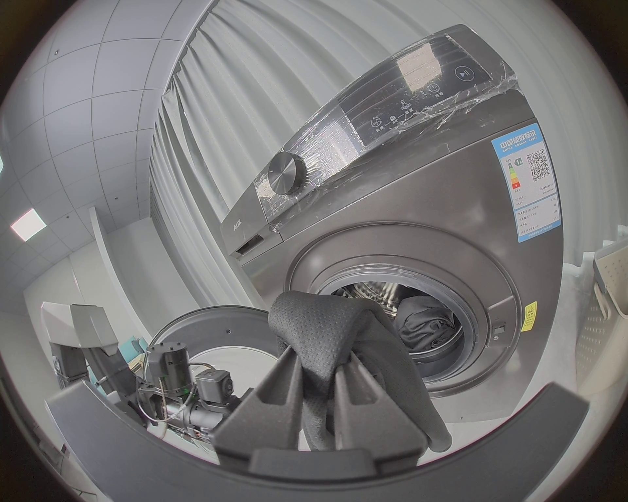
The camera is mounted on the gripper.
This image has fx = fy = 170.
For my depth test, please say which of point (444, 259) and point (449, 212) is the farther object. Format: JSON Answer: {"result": "point (444, 259)"}
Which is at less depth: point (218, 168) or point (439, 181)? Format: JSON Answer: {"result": "point (439, 181)"}
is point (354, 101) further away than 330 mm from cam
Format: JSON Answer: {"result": false}
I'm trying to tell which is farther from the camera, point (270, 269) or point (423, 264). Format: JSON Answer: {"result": "point (270, 269)"}
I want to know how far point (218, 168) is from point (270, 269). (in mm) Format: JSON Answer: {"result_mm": 1211}
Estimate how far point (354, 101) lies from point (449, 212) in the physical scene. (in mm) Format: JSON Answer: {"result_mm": 160}
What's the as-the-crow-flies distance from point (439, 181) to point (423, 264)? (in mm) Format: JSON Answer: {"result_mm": 106}
